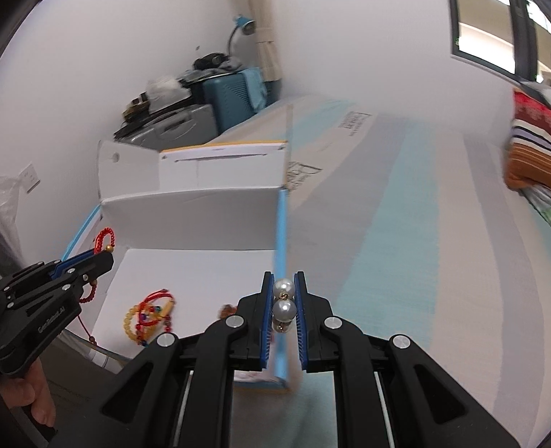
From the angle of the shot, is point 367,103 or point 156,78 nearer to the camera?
point 156,78

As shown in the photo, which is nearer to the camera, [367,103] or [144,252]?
[144,252]

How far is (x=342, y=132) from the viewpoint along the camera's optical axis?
80.3cm

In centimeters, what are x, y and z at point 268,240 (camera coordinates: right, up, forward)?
(-1.2, -2.7, 35.3)

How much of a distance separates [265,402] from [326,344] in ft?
0.678

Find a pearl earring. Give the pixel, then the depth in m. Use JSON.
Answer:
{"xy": [283, 299], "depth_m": 0.112}

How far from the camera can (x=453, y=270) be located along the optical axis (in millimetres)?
287

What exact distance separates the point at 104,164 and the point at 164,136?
1.664ft

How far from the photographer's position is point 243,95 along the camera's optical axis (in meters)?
1.012

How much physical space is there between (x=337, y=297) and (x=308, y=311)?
0.226 metres

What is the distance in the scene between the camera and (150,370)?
2.04 inches

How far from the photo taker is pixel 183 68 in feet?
2.973

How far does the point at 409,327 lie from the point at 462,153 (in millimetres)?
821

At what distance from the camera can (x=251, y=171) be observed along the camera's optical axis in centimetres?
51.6

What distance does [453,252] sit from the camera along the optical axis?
319 millimetres

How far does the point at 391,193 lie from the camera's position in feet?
1.565

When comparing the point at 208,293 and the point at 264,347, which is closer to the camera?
the point at 264,347

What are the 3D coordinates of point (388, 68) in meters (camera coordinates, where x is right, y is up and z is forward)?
(0.558, 0.792, 0.812)
